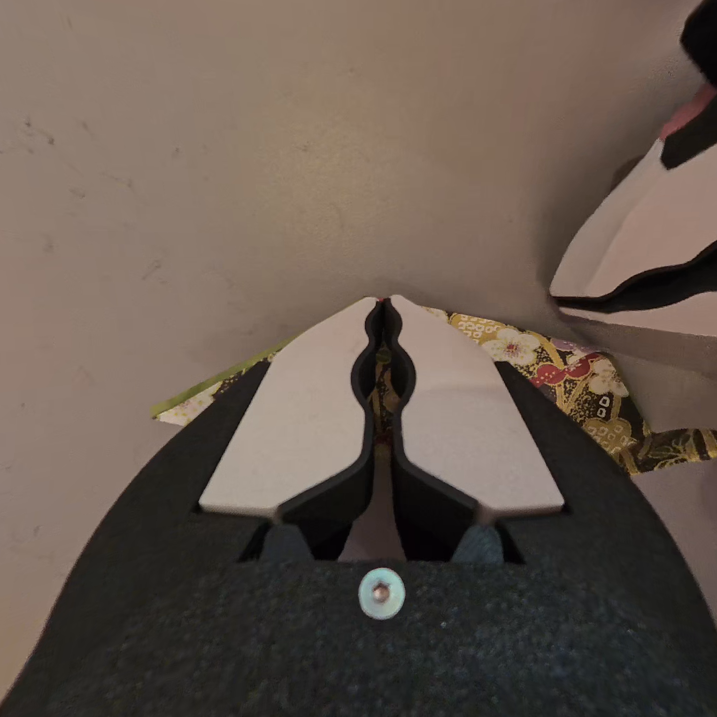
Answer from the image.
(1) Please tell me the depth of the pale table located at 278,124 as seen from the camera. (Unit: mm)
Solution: 141
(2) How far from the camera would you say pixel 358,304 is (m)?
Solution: 0.118
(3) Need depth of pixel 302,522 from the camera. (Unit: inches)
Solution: 2.7
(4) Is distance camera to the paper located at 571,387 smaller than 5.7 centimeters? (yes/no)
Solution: no
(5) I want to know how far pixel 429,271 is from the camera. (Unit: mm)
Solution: 141
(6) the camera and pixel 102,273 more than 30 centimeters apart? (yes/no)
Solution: no
